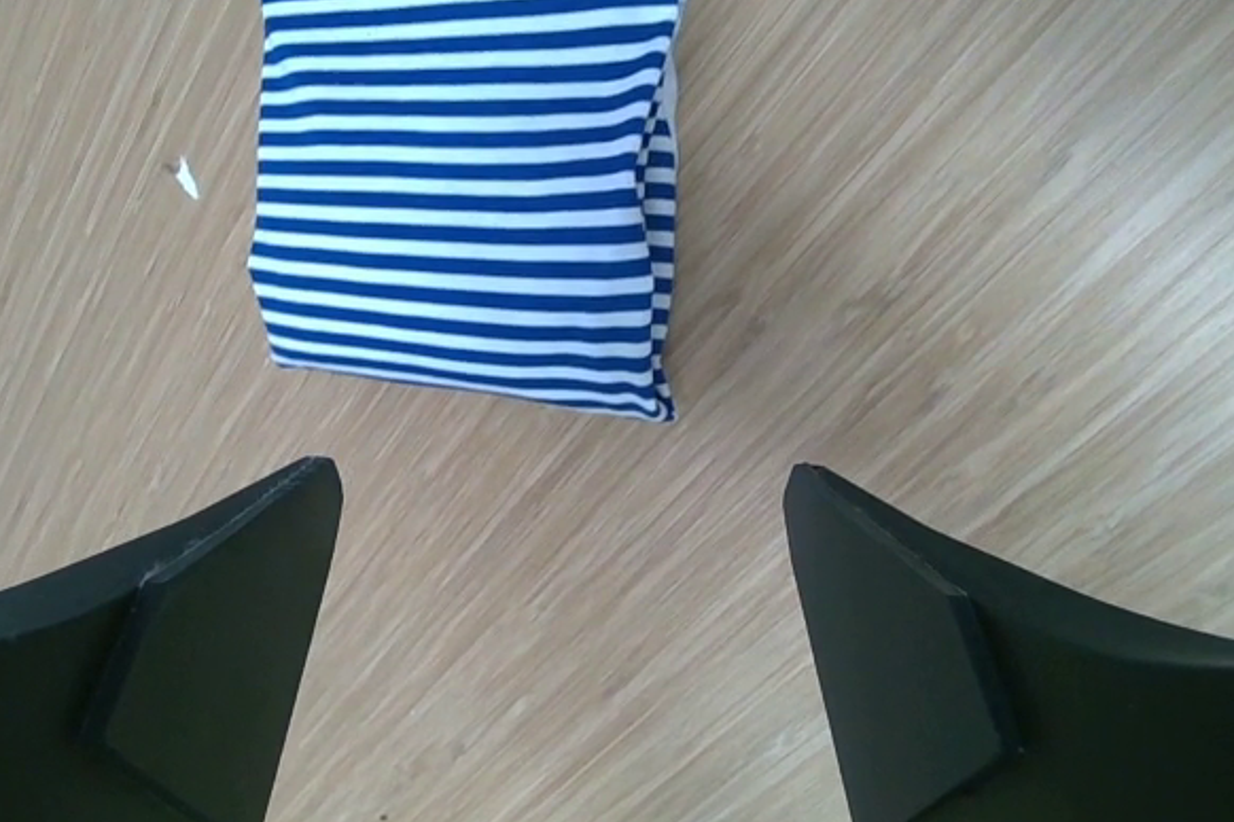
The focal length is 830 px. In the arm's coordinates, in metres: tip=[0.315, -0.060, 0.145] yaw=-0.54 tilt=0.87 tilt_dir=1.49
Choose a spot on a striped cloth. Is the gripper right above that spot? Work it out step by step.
Striped cloth: at (467, 145)
Where the gripper would land: (755, 398)
Offset right in the image ≈ -0.077 m
Offset up in the image ≈ 0.078 m
Image right, in the arm's axes = (cos(yaw), sin(yaw)) = (cos(-0.54), sin(-0.54)) = (0.858, -0.514)
Image up, in the arm's axes = (-sin(yaw), cos(yaw)) = (0.514, 0.858)
Move = offset right × image right + offset up × image up = -0.077 × (0.858, -0.514) + 0.078 × (0.514, 0.858) = (-0.026, 0.107) m
New position = tip + move = (0.315, -0.060) + (-0.026, 0.107) = (0.289, 0.047) m
Distance to move = √((-0.026)² + 0.107²) = 0.110 m
Lined up (within 0.02 m)? 0.110 ≥ 0.02, so no
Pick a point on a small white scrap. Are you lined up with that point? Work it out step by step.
Small white scrap: at (183, 170)
Where the gripper would land: (755, 398)
Offset right in the image ≈ -0.255 m
Offset up in the image ≈ 0.086 m
Image right, in the arm's axes = (cos(yaw), sin(yaw)) = (cos(-0.54), sin(-0.54)) = (0.858, -0.514)
Image up, in the arm's axes = (-sin(yaw), cos(yaw)) = (0.514, 0.858)
Move = offset right × image right + offset up × image up = -0.255 × (0.858, -0.514) + 0.086 × (0.514, 0.858) = (-0.175, 0.205) m
New position = tip + move = (0.315, -0.060) + (-0.175, 0.205) = (0.140, 0.145) m
Distance to move = √((-0.175)² + 0.205²) = 0.270 m
Lined up (within 0.02 m)? 0.270 ≥ 0.02, so no
